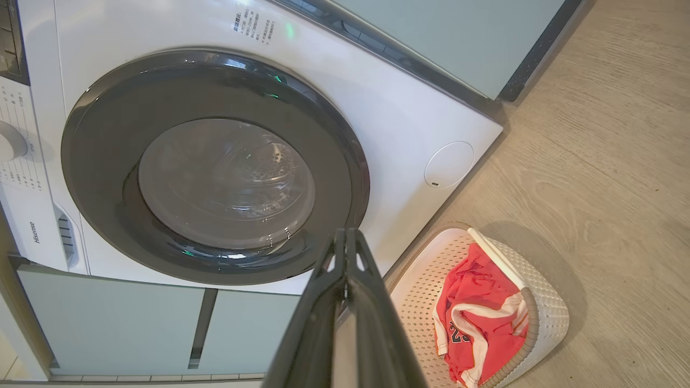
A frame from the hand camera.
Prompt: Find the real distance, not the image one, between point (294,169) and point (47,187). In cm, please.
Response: I'd say 42.0 cm.

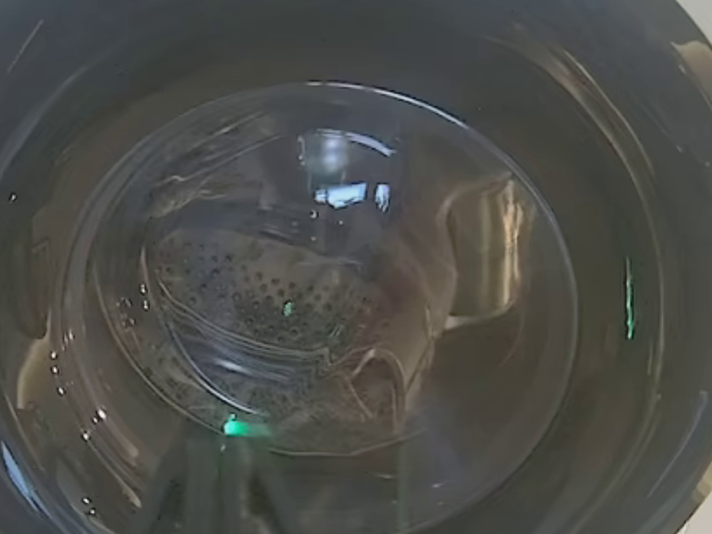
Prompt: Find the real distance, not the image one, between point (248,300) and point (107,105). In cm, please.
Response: I'd say 14.5 cm.

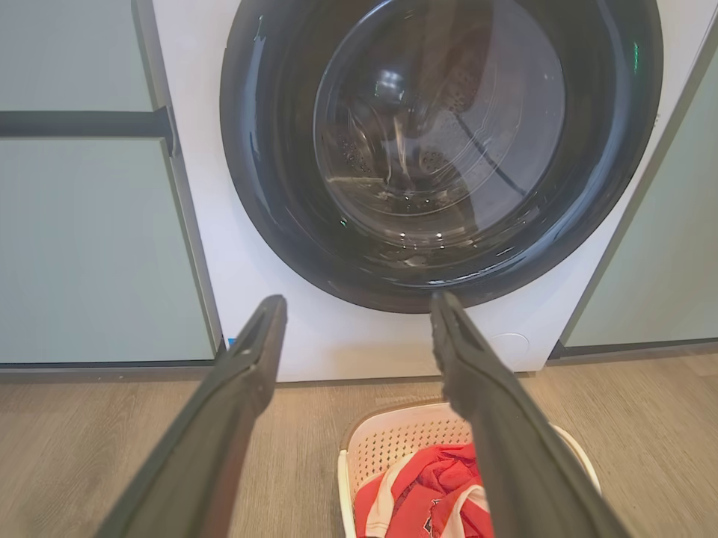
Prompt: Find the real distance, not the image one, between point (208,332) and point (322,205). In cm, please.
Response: I'd say 30.4 cm.

